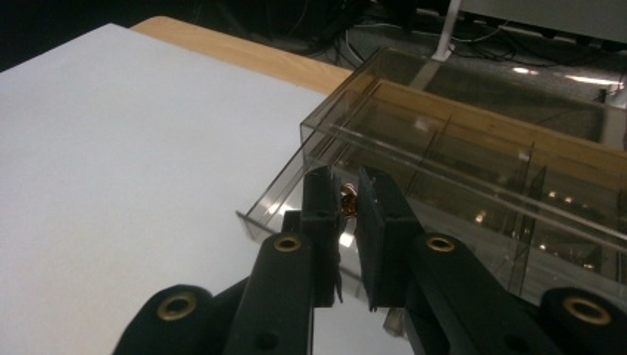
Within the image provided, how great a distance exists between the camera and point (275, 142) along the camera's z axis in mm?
362

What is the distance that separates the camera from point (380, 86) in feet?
1.024

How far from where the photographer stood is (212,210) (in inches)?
11.96

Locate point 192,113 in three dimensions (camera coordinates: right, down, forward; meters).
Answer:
(-0.150, -0.080, 0.402)

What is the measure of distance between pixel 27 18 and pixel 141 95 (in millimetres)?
484

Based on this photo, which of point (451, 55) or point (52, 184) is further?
point (451, 55)

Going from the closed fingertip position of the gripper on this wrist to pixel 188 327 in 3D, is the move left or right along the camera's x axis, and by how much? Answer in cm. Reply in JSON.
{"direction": "left", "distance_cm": 2.9}

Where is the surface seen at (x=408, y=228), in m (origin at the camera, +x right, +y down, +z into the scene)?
(0.022, 0.012, 0.073)

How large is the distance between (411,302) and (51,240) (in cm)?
33.6

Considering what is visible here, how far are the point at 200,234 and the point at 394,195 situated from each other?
240mm

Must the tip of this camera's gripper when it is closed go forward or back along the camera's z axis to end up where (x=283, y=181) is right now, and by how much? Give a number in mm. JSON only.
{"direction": "forward", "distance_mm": 98}

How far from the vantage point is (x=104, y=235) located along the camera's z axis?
288mm

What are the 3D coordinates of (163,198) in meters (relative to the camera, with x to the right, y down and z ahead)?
(-0.146, 0.021, 0.314)

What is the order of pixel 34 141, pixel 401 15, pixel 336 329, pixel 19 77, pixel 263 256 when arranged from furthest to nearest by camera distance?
pixel 401 15, pixel 19 77, pixel 34 141, pixel 336 329, pixel 263 256

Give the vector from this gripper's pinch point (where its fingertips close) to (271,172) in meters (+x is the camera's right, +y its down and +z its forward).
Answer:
(-0.052, -0.012, 0.221)

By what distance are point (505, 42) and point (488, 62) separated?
0.250m

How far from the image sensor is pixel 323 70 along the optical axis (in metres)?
0.495

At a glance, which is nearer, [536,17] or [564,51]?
[536,17]

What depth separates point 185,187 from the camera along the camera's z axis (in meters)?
0.324

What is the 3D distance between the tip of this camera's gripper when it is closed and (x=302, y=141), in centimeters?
12.4

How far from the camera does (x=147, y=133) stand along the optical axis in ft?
1.239

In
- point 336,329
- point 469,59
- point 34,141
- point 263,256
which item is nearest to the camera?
point 263,256

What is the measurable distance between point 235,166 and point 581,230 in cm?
28.4

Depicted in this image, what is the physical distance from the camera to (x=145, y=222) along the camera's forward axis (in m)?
0.297

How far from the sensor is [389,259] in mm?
75

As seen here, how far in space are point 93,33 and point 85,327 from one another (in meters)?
0.529

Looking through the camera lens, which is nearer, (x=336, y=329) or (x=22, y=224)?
(x=336, y=329)
